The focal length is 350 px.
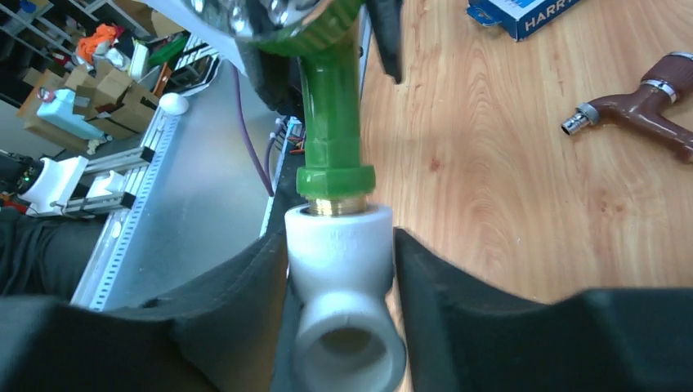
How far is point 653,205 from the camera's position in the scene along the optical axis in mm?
289

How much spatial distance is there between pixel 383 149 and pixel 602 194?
0.786ft

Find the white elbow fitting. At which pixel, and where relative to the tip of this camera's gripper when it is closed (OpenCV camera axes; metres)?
(343, 294), offset (0.006, 0.014, -0.038)

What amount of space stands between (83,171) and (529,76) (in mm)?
1007

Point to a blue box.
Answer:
[523,12]

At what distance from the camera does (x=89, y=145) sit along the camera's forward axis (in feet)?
9.703

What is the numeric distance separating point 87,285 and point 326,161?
2.519 ft

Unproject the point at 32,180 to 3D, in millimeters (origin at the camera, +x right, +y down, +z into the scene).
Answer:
(-771, -32, 861)

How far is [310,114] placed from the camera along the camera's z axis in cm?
11.6

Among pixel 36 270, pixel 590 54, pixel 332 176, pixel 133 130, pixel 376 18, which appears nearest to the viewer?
pixel 376 18

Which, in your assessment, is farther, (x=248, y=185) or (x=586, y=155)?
(x=248, y=185)

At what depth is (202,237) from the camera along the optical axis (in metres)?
0.562

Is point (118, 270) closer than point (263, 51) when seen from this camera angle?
No

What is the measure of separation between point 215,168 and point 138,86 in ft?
8.635

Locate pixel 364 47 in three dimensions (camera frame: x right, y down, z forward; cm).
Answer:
(3.4, -23.7, 56.6)

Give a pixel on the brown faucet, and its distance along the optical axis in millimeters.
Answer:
(646, 102), 304 millimeters

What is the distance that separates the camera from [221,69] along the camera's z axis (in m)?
0.790

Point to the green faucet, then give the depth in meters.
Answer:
(328,114), 0.112 meters

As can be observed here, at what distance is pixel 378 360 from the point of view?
0.380ft

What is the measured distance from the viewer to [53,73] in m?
2.975

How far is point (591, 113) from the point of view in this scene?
326mm
